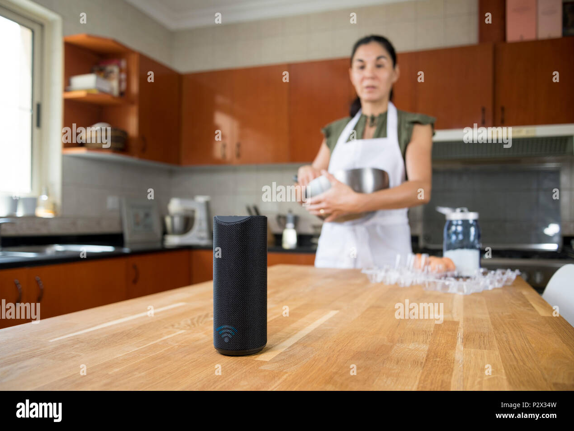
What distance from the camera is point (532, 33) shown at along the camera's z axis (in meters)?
2.86

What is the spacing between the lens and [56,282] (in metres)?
1.98

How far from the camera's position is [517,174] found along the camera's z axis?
3030mm

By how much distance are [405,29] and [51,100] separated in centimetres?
244

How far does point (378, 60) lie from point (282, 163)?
5.26 ft

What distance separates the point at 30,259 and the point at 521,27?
9.95 feet

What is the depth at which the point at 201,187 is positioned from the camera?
384 centimetres

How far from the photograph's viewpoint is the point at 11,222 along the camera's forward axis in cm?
225

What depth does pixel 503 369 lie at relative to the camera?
21.9 inches

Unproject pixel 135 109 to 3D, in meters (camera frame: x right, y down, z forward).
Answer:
(-0.98, -0.68, 2.94)

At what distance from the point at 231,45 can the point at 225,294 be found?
3518mm

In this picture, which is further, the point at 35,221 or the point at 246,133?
the point at 246,133

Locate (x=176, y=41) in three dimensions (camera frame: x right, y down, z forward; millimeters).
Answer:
(-945, -1491, 3909)

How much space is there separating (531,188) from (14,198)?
122 inches

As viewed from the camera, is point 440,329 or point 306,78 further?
point 306,78

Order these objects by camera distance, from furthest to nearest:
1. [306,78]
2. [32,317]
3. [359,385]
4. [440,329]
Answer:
[306,78] → [32,317] → [440,329] → [359,385]

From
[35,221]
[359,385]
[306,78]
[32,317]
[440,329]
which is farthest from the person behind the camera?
[306,78]

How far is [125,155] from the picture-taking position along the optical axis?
289 cm

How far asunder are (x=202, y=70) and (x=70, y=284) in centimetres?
237

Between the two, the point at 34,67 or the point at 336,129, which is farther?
the point at 34,67

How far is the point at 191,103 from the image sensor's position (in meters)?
3.46

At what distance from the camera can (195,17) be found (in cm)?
377

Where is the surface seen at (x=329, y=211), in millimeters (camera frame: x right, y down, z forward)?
(135, -12, 1443)
